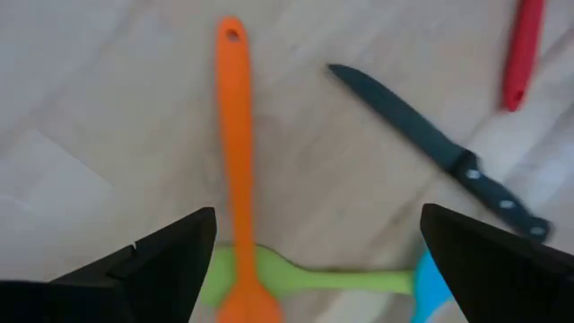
wrist camera: gripper needs up or down to point at the orange spatula?
Answer:
Down
What's the left-right separation from the fingertips to the knife blade, in inches? Write numbers in words.
Answer:
Right by four inches
What's the along-axis gap between the gripper tips and the knife blade, in inches? Write numbers in words.
Answer:
Three inches
Is the orange spatula right of the gripper or left of it?
Answer:
Left
